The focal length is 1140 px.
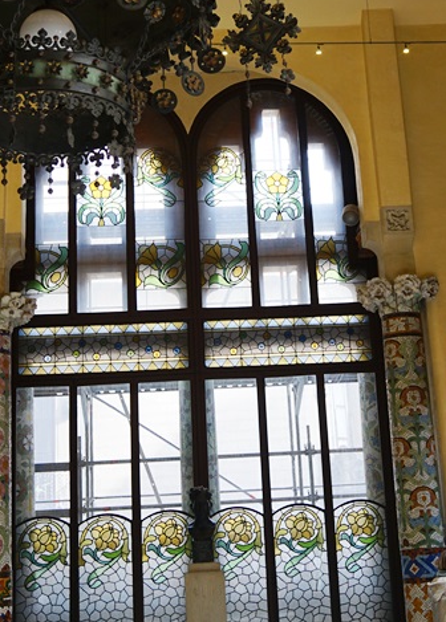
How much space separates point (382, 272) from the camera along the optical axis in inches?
421

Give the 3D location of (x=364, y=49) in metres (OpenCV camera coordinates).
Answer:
(1.41, -2.59, 11.05)

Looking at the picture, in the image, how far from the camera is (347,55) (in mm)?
11208

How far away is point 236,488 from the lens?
10837mm

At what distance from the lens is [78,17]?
14.3ft

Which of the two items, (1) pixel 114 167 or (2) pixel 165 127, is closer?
(1) pixel 114 167

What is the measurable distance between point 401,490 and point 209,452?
1.80 m

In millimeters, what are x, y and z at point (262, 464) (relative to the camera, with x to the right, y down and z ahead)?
(366, 1400, 10839)

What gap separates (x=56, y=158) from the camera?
15.3ft

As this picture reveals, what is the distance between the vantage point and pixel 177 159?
37.1 feet

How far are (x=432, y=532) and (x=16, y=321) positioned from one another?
4097 millimetres

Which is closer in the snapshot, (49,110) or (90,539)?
(49,110)

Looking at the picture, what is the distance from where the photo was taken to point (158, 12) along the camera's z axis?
4.08m

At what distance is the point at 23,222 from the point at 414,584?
15.6ft

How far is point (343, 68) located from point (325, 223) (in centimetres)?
157

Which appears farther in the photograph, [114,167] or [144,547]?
[144,547]

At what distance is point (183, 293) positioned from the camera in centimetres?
1110

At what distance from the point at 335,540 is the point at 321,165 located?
11.7ft

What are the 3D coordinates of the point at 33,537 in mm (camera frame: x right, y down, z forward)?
(-1692, 2000, 10646)

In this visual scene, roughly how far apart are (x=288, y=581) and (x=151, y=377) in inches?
87.0

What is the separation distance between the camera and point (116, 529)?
10.7 meters
